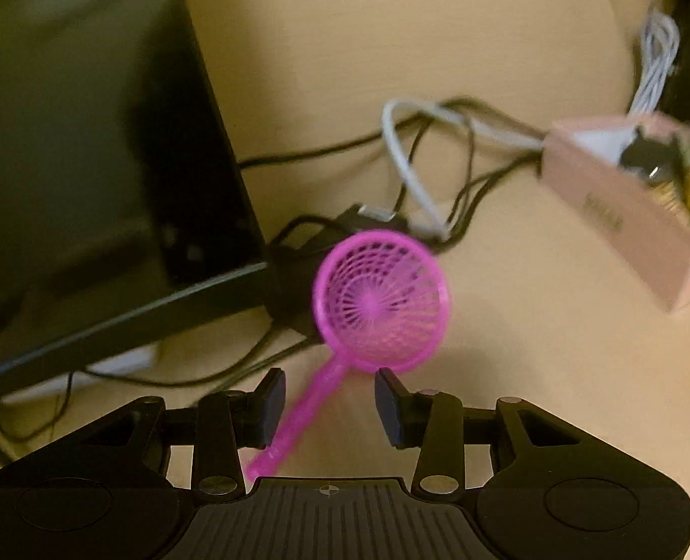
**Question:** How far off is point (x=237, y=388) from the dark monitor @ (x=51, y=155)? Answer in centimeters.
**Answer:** about 17.1 cm

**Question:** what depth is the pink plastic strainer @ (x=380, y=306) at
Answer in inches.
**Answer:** about 8.8 in

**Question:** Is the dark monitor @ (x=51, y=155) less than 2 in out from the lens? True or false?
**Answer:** false

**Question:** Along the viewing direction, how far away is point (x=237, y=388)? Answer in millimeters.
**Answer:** about 223 mm

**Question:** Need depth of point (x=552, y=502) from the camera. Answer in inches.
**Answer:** about 2.0 in

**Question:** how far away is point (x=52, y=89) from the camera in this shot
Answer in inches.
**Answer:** about 3.8 in

